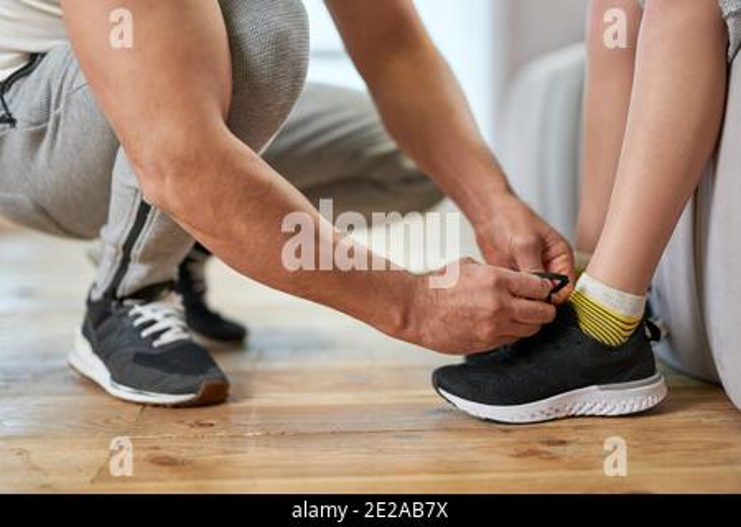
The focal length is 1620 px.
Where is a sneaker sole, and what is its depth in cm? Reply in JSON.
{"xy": [572, 402], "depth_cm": 164.6}
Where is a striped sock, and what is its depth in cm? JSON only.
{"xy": [606, 312], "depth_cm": 162.5}
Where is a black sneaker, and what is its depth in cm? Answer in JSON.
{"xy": [555, 377], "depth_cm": 163.6}
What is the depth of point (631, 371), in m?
1.644
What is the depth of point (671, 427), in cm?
161.3
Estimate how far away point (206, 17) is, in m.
1.575
